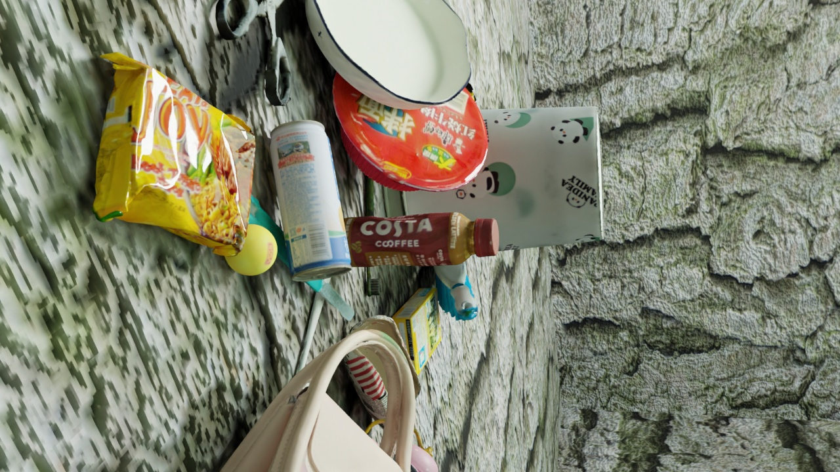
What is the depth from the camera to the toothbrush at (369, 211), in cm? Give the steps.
Opposite edges: (371, 180), (372, 296)
True size parallel to the image plane: about 14.4 cm
Size in the image = sqrt((372 - 371)^2 + (296 - 180)^2) = 116 px
Focal length: about 600 px
Distance from the camera = focal length * true size / size in the image = 600 * 14.4 / 116 = 74.5 cm
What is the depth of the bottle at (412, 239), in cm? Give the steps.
Opposite edges: (348, 244), (499, 236)
True size parallel to the image plane: about 16.4 cm
Size in the image = sqrt((499 - 348)^2 + (244 - 236)^2) = 151 px
Distance from the camera = focal length * true size / size in the image = 600 * 16.4 / 151 = 65.2 cm
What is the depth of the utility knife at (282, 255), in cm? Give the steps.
Opposite edges: (250, 207), (349, 321)
True size parallel to the image plane: about 14.1 cm
Size in the image = sqrt((349 - 250)^2 + (321 - 207)^2) = 151 px
Distance from the camera = focal length * true size / size in the image = 600 * 14.1 / 151 = 56.0 cm
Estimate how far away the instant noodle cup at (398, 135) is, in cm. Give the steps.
Opposite edges: (340, 132), (487, 132)
True size parallel to the image plane: about 16.8 cm
Size in the image = 487 - 340 = 147 px
Distance from the camera = focal length * true size / size in the image = 600 * 16.8 / 147 = 68.6 cm
